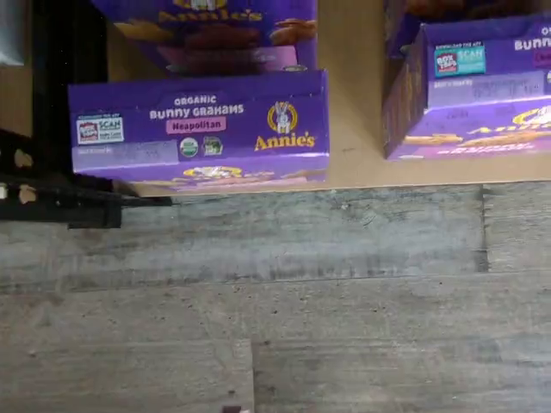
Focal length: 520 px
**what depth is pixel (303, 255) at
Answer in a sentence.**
Relative to the camera, pixel (303, 255) sits at a depth of 21 inches.

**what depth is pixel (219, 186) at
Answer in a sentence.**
Relative to the camera, pixel (219, 186) sits at a depth of 16 inches.

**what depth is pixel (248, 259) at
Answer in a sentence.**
Relative to the camera, pixel (248, 259) sits at a depth of 21 inches.

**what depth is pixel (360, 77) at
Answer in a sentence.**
Relative to the camera, pixel (360, 77) sits at a depth of 18 inches.

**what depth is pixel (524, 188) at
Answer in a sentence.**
Relative to the camera, pixel (524, 188) sits at a depth of 20 inches.

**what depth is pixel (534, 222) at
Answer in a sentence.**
Relative to the camera, pixel (534, 222) sits at a depth of 20 inches.

